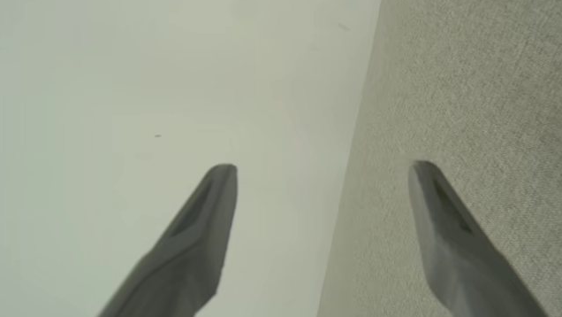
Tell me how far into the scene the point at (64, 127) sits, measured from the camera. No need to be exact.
66 cm
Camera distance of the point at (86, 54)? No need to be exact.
60 cm
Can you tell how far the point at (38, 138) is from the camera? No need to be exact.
68 cm
